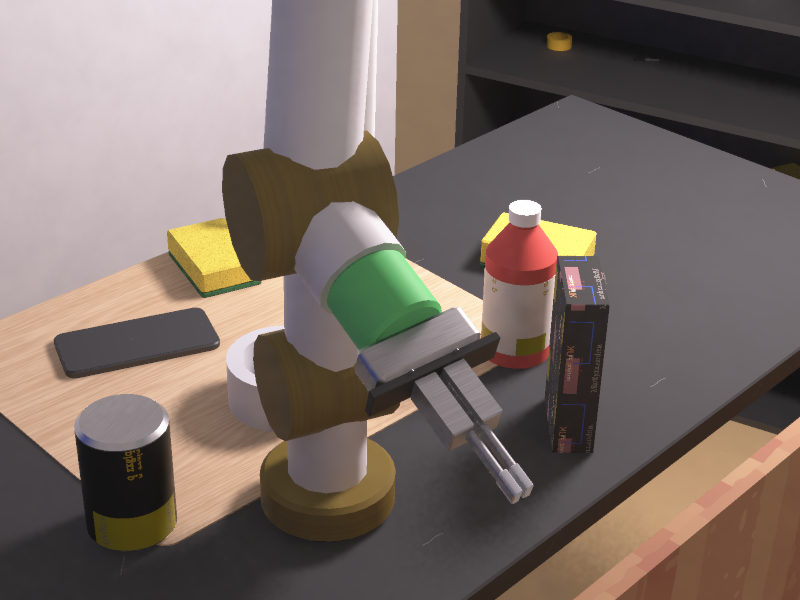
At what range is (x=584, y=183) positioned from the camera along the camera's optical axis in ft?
5.721

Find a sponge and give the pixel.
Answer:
(208, 258)

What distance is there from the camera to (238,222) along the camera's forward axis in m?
0.971

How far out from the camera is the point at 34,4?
1.692 metres

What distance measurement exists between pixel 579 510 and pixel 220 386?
0.365 meters

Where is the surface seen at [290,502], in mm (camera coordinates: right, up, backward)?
(-89, -164, -1174)

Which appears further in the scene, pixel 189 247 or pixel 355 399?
pixel 189 247

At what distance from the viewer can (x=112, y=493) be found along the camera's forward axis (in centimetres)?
113.5

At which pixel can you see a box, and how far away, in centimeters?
(576, 353), 123.8 centimeters

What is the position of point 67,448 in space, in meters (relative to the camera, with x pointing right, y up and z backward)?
(-0.295, -0.132, -1.285)

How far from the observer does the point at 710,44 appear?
2700 mm

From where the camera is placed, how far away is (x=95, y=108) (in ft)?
5.959

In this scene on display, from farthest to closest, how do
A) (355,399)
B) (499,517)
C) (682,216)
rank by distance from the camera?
(682,216), (499,517), (355,399)

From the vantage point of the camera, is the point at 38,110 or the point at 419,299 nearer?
the point at 419,299

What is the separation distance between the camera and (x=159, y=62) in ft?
6.114

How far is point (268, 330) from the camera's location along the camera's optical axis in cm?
136.6

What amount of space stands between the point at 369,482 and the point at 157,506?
174 millimetres

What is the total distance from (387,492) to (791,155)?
175.8 cm

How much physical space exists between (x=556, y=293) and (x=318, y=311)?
0.278m
